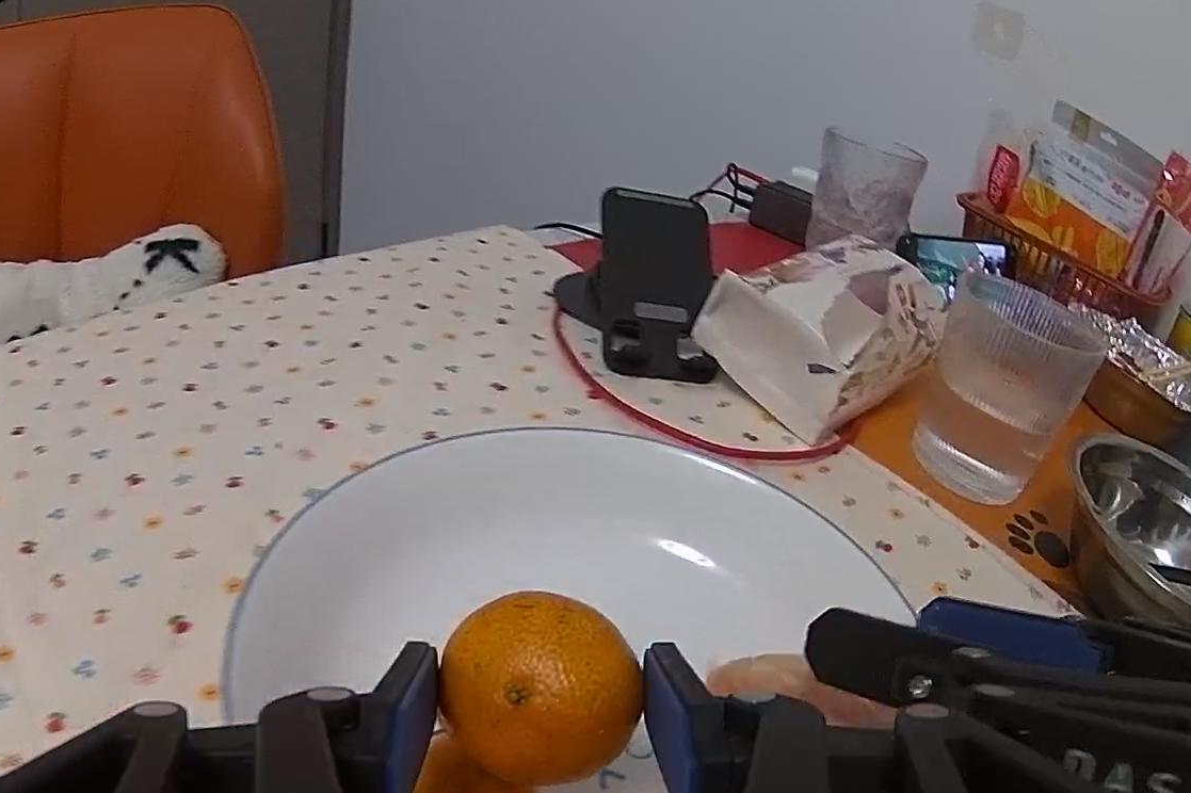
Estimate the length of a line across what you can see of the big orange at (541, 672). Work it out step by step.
True size ≈ 3.8 cm
Edges: (541, 593), (541, 785)
Apparent size = 785 − 593 = 192 px
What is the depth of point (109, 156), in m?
0.609
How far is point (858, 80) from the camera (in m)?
0.779
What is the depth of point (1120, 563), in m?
0.279
